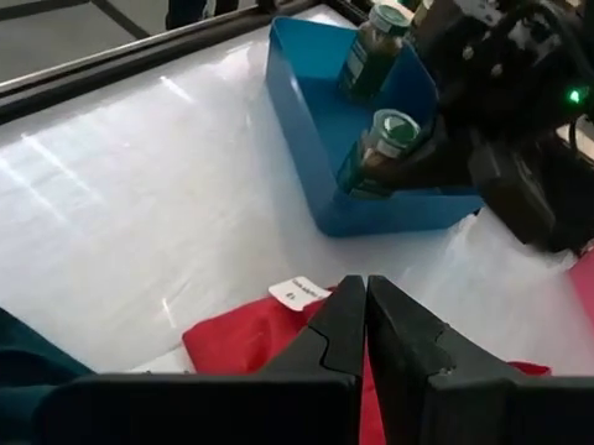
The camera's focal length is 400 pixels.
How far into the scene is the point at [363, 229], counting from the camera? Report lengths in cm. 36.8 centimetres.
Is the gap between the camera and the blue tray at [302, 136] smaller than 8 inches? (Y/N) N.
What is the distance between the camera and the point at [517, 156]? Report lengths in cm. 21.4 centimetres.
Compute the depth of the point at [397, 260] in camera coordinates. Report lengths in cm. 37.7 centimetres.
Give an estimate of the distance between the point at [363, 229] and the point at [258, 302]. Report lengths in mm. 124 millimetres.
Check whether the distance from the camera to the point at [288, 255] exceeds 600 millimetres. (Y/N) N.
